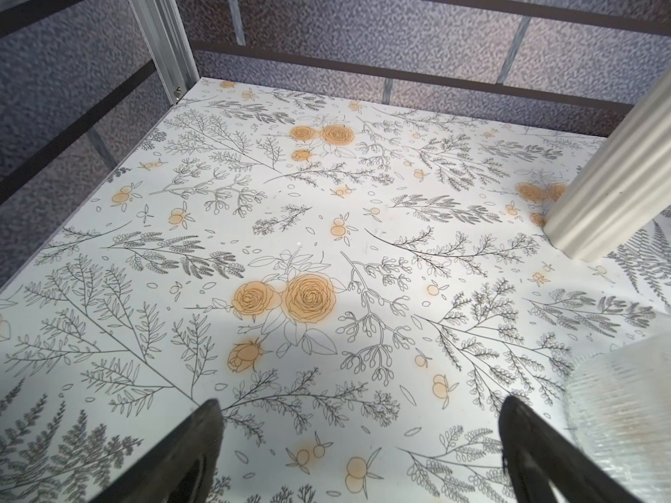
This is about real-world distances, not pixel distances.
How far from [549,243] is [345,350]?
21.2 centimetres

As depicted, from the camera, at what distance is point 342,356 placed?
0.618 feet

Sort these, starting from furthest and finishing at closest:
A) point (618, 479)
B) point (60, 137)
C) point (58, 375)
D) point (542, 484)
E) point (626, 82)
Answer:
point (626, 82)
point (60, 137)
point (58, 375)
point (618, 479)
point (542, 484)

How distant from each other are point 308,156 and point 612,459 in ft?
1.061

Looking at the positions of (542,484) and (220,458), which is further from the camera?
(220,458)

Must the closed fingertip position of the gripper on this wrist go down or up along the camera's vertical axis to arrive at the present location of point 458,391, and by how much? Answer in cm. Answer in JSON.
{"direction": "down", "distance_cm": 3.5}

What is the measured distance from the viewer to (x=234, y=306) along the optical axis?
0.208m

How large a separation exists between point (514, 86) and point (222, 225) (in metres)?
0.407

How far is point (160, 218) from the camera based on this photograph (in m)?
0.251

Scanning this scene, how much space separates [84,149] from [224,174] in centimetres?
16.2

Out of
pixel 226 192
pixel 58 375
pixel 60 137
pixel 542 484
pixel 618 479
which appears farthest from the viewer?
pixel 60 137

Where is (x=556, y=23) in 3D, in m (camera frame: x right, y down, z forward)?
(0.260, -0.252, 0.311)

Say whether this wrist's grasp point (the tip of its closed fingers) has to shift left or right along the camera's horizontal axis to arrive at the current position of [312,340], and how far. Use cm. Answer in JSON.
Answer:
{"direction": "left", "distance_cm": 2.2}

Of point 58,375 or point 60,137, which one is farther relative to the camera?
point 60,137

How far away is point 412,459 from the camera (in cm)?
15.7

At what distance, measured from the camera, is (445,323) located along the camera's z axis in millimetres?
203

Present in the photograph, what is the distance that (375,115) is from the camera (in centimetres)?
35.8

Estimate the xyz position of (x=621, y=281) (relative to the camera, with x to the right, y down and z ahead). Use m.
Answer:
(0.249, 0.025, 0.226)

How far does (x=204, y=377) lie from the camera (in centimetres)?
18.1

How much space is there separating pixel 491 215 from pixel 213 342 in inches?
10.20

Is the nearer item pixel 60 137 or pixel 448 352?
pixel 448 352

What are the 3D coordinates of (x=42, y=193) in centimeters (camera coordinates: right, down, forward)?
(-27.2, -5.0, 28.6)

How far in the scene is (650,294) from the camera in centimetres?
21.9

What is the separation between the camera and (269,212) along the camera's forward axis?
0.851 ft

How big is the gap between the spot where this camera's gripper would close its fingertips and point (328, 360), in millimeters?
94

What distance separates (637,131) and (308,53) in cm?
36.2

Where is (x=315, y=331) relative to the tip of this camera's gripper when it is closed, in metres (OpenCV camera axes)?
(-0.021, 0.002, 0.103)
